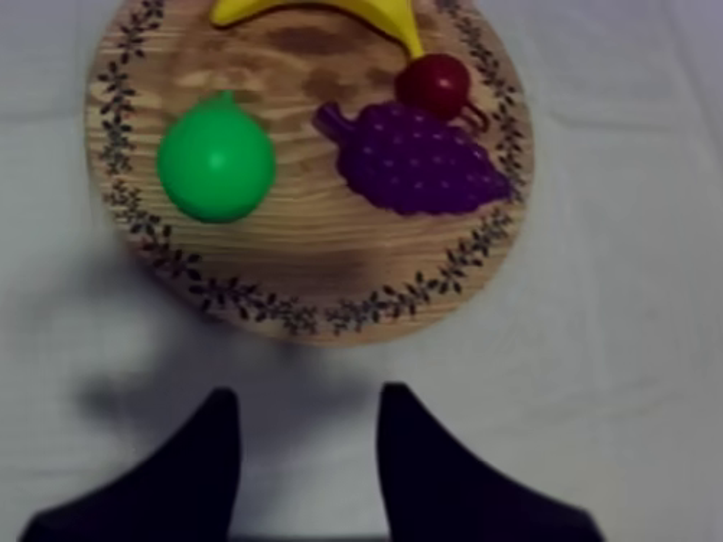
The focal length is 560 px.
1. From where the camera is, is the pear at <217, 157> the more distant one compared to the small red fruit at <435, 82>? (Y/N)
N.
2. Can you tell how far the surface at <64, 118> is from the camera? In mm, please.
Approximately 300 millimetres.
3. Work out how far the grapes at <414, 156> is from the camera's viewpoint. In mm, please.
Approximately 312 millimetres.
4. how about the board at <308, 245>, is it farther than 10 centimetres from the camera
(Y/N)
Y.
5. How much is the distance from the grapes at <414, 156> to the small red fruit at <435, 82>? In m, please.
Approximately 0.058 metres.
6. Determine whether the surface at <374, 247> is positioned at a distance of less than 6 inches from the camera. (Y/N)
N.
